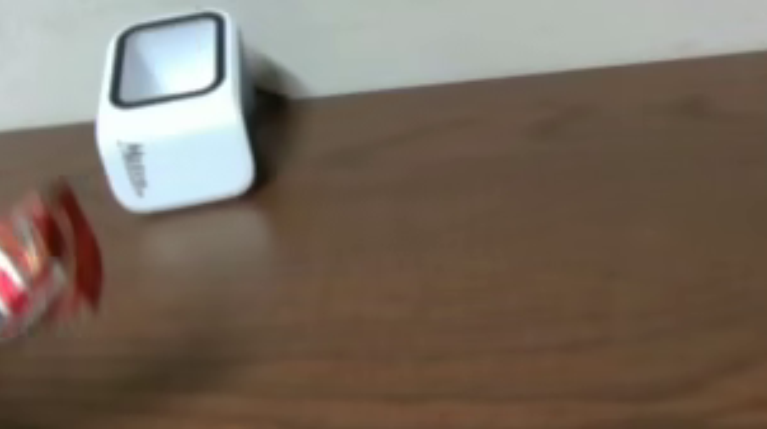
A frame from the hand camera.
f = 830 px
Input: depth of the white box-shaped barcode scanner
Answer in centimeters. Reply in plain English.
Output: The white box-shaped barcode scanner appears at a camera distance of 49.4 centimetres.
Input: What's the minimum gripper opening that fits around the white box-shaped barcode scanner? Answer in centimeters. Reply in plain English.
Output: The width across the white box-shaped barcode scanner works out to 9.0 centimetres.
